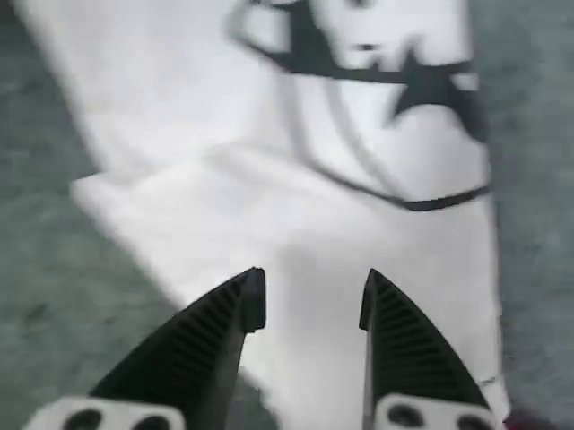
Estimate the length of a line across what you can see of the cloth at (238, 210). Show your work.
Physical size ≈ 17.2 cm
Endpoints: (95, 220), (489, 194)
Size in the image = sqrt((489 - 95)^2 + (220 - 194)^2) = 395 px
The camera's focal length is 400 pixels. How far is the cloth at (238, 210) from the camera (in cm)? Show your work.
Distance from the camera = focal length * physical size / size in the image = 400 * 17.2 / 395 = 17.4 cm
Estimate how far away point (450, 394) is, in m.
0.081
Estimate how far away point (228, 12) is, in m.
0.148
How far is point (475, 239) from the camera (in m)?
0.196
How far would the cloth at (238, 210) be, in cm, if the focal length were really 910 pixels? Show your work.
Distance from the camera = focal length * physical size / size in the image = 910 * 17.2 / 395 = 39.6 cm
